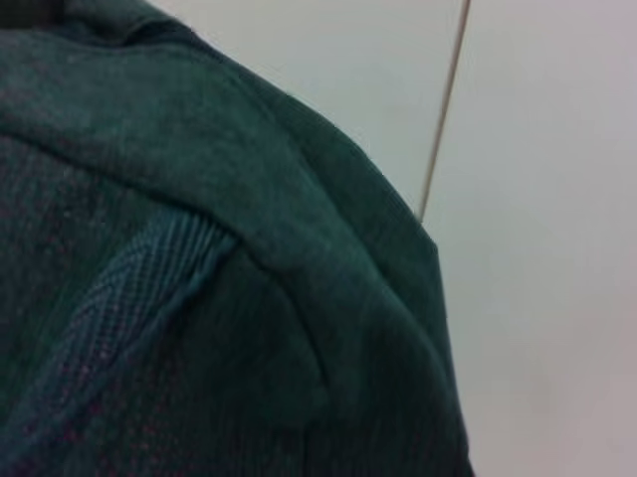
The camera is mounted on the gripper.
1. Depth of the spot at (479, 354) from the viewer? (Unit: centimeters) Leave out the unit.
34.1
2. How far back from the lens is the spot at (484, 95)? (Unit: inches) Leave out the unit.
12.8
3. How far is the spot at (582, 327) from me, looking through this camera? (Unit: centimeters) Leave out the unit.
30.8
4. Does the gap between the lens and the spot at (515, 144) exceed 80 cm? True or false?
false
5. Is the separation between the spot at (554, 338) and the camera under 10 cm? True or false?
false
